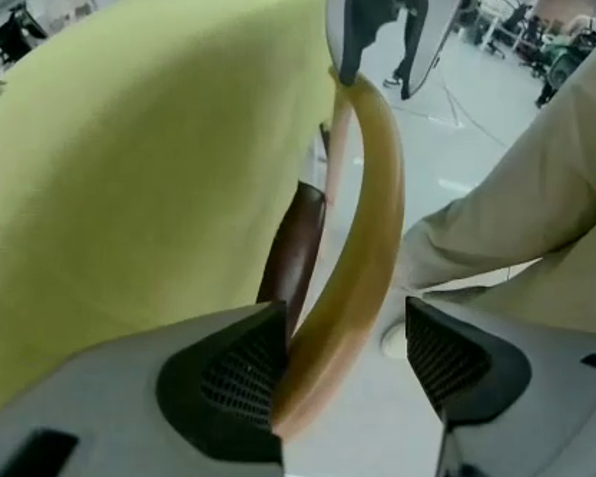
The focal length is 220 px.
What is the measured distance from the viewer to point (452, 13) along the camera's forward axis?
0.244 feet

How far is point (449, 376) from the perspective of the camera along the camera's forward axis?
6.3cm

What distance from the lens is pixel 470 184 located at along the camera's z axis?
97.8 cm

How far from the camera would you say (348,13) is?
11.3 centimetres

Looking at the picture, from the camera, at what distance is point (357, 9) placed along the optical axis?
0.115 metres

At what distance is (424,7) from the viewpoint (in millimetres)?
81

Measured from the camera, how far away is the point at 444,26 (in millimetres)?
84

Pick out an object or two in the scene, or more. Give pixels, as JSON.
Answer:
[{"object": "rail", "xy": [364, 229]}]

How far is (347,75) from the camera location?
0.148 meters
